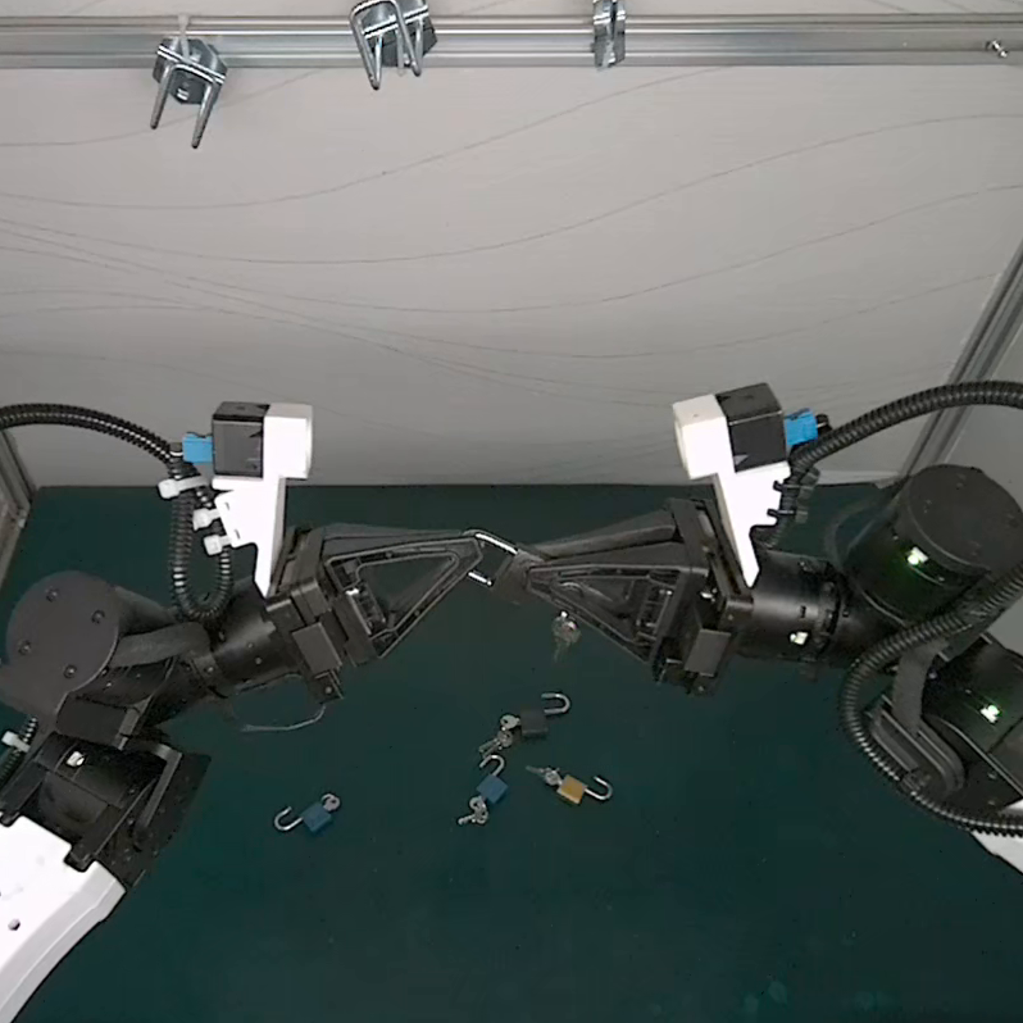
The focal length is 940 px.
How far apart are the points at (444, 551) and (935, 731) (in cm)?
25.2
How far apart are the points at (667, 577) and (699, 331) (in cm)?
71.8
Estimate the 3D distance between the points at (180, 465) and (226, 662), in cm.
10.2
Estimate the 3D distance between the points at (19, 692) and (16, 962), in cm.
12.8
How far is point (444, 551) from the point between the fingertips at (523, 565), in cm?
4.5
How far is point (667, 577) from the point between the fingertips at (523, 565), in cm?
7.5
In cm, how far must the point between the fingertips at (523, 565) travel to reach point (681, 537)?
8.2
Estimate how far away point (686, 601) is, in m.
0.468
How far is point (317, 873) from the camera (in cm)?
93.2
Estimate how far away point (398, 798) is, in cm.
95.5
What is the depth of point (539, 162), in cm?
92.0
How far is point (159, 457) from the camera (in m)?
0.468
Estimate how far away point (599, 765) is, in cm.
98.8
